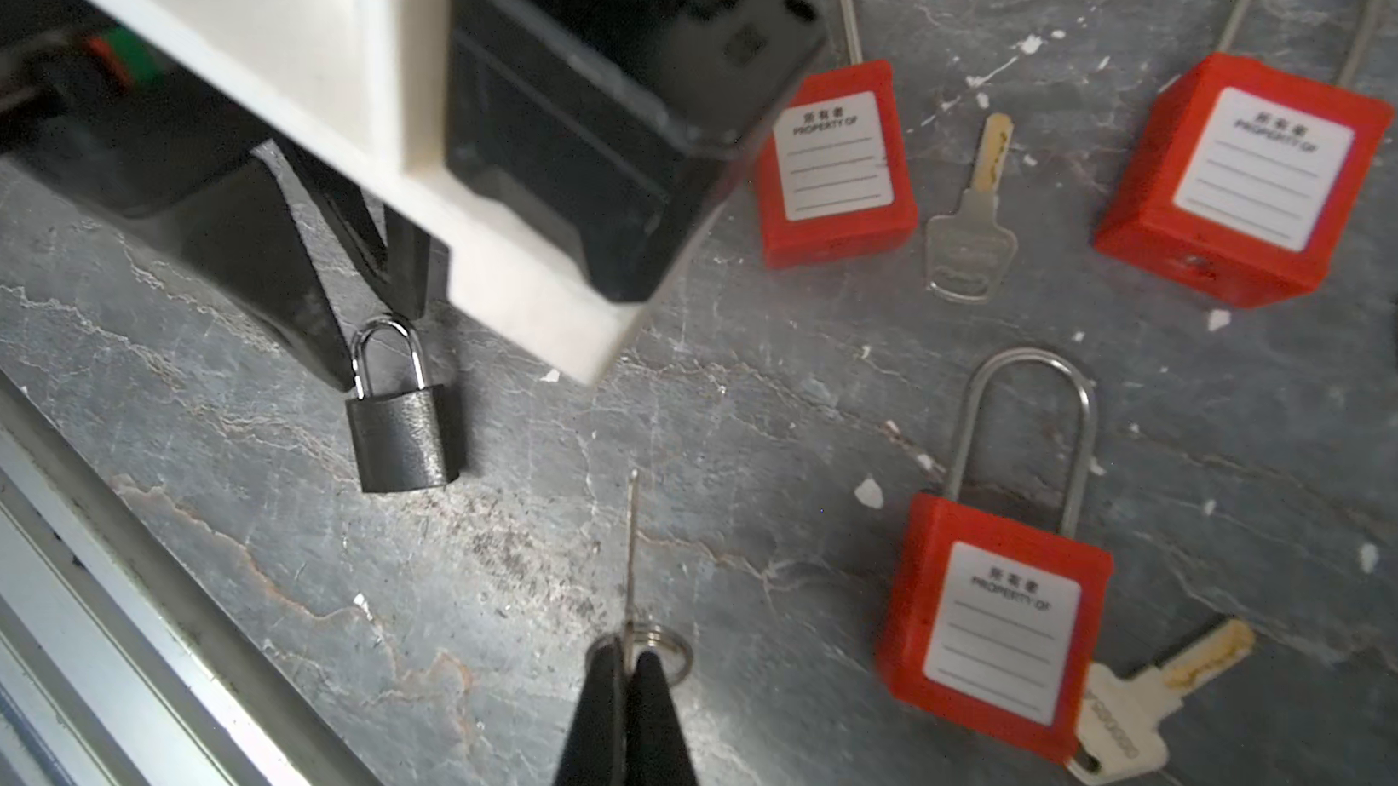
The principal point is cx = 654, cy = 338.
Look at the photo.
Along the camera axes (x right, y down, z forward), how far is the key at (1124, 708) from the camera in each direction? Give signed values in mm. Answer: (123, 83, 141)
